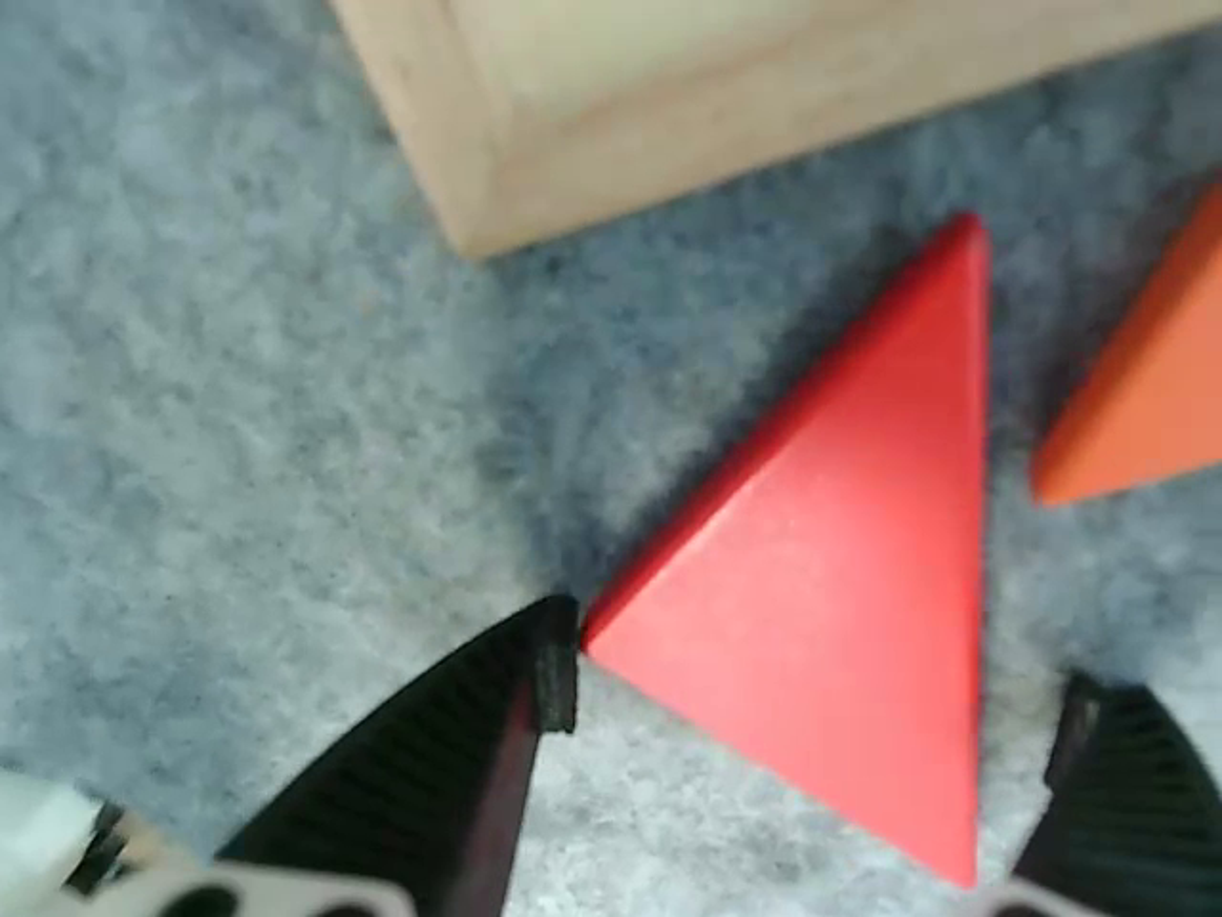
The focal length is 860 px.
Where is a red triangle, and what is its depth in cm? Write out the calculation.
Location: (799, 612)
Opposite edges: (654, 542), (980, 550)
Apparent span = √((980 - 654)² + (550 - 542)²) = 326 px
True span ≈ 3.6 cm
Distance = focal length × true span / apparent span = 860 × 3.6 / 326 = 9.5 cm
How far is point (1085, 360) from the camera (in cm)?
8.5
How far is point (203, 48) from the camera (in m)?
0.087
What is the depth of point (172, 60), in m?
0.088
